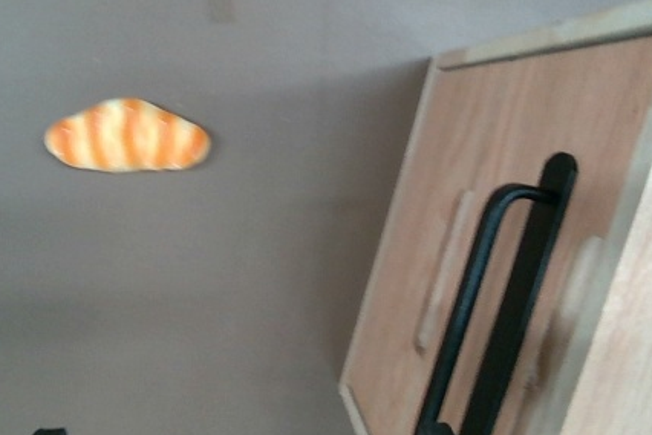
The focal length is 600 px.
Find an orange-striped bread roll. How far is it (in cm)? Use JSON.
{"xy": [121, 135], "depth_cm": 49.9}
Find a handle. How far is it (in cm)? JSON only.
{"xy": [550, 196], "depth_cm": 30.0}
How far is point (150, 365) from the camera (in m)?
0.575
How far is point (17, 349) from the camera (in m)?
0.559
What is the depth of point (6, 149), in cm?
52.6
